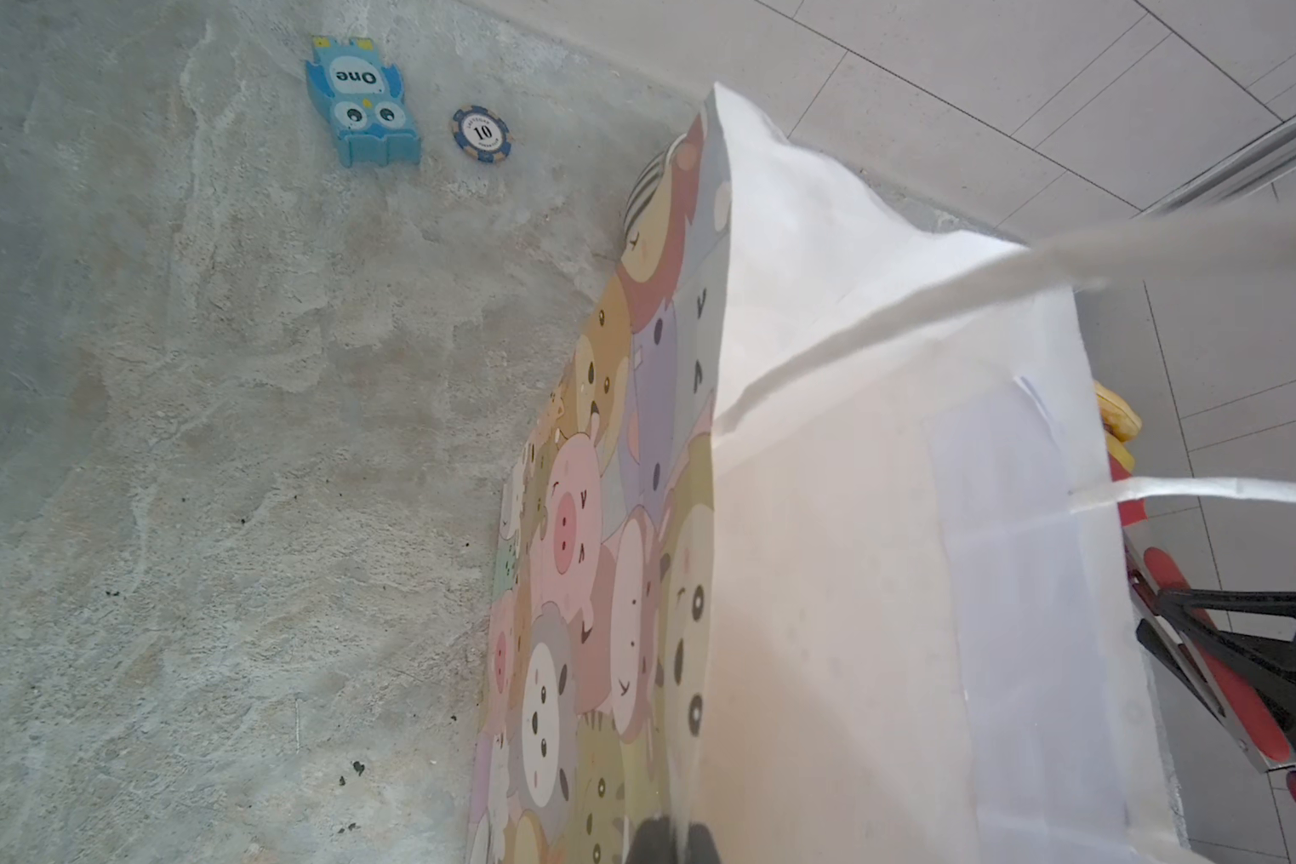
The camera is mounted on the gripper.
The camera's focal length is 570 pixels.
**Question:** What width must the gripper clear to close on the blue tile, in cm? Digits only.
**Answer:** 5.2

**Question:** How far off is the poker chip from whoever took this picture, in cm? Digits only.
**Answer:** 39.4

